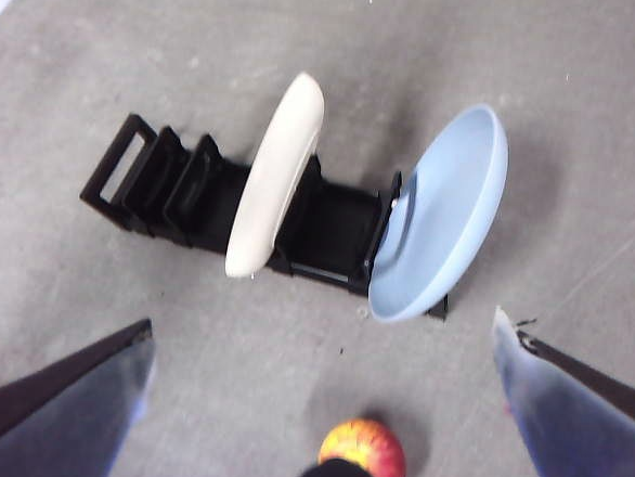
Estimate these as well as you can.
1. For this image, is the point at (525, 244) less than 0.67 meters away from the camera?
Yes
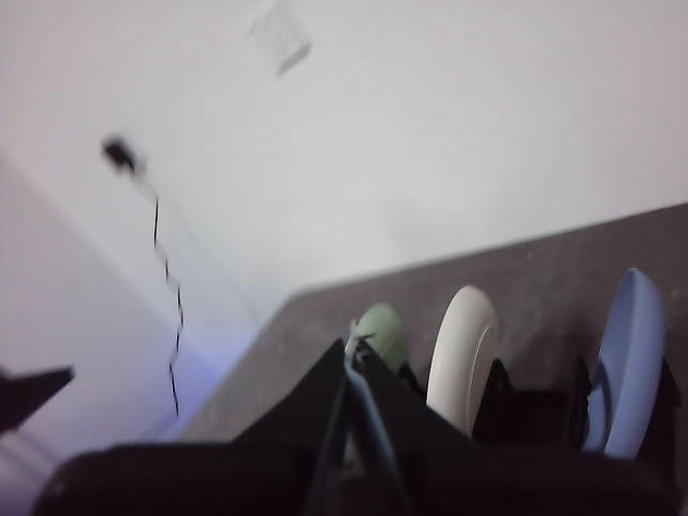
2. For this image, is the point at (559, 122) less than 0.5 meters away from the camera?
No
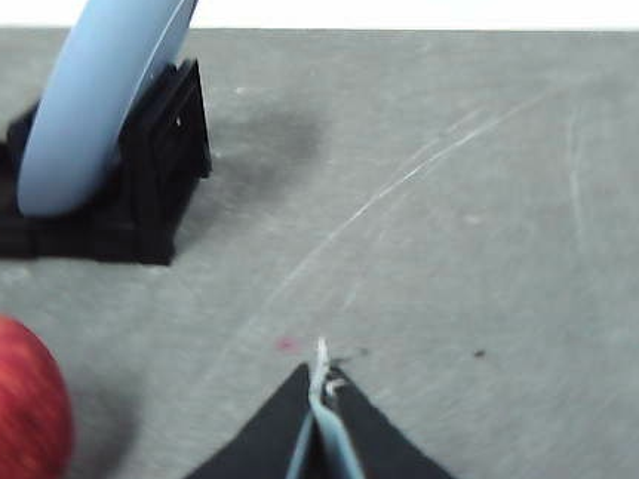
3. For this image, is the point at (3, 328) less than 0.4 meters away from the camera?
Yes
